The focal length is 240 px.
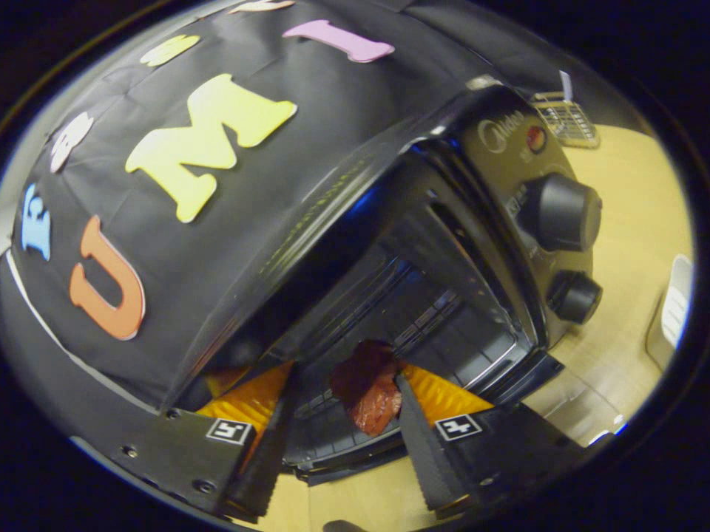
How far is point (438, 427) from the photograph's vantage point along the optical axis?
6.5cm

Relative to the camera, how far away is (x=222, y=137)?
34.9 centimetres

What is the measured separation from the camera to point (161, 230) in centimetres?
36.0

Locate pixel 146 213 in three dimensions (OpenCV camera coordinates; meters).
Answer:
(-0.442, -0.136, 0.341)

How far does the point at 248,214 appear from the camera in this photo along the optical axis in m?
0.401

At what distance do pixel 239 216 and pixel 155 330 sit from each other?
37.4 cm

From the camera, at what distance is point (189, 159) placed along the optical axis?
1.137ft

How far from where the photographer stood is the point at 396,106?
38.7cm

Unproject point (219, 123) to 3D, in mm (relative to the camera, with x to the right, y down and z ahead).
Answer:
(-269, -339, 338)

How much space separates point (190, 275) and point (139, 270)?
0.144 metres

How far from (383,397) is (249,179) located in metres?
0.441

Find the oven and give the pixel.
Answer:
(497, 148)

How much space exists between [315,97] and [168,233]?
0.439m

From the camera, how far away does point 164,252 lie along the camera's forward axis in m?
0.368

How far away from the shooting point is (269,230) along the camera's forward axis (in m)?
0.415

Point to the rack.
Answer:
(430, 310)
